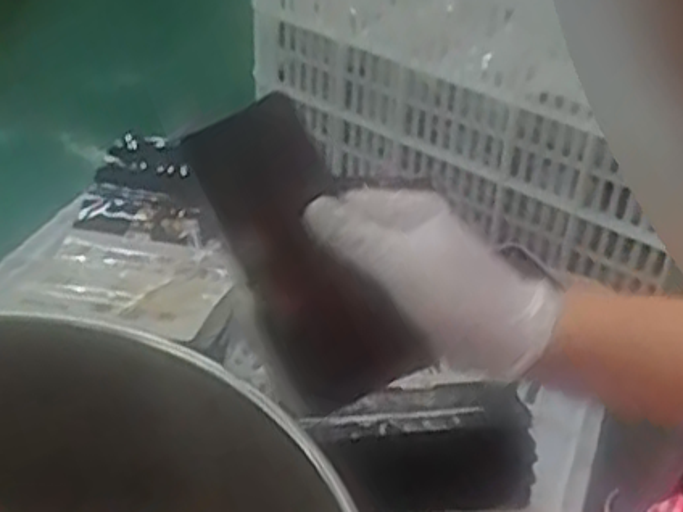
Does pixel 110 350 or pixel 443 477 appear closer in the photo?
pixel 443 477

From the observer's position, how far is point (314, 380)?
50.0 cm

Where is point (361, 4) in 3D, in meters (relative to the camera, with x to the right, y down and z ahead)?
(0.022, -0.276, 1.060)

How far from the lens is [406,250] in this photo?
48.5 centimetres

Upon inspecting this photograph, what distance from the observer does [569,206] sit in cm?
98.3

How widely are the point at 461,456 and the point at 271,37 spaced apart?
0.602 m

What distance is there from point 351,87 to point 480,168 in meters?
0.179

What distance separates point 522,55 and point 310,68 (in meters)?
0.270

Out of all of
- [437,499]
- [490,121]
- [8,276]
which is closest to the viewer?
[437,499]

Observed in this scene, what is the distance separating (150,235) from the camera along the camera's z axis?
93.0 centimetres

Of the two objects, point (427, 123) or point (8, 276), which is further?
point (427, 123)

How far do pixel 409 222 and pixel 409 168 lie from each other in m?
0.602

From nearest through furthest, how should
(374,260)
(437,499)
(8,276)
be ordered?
(374,260) → (437,499) → (8,276)

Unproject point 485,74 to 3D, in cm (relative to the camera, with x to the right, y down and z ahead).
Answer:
(14.6, -18.4, 98.8)

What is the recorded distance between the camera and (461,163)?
1047 mm

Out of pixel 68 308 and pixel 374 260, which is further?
pixel 68 308

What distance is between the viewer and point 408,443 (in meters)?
0.693

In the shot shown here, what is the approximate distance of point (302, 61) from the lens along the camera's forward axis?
1133 millimetres

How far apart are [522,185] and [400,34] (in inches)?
8.26

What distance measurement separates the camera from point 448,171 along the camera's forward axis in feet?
3.474

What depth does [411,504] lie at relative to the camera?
2.254ft

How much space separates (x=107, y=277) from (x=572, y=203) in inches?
18.24

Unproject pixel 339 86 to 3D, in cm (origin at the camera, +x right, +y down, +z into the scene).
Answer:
(-0.3, -19.3, 109.8)
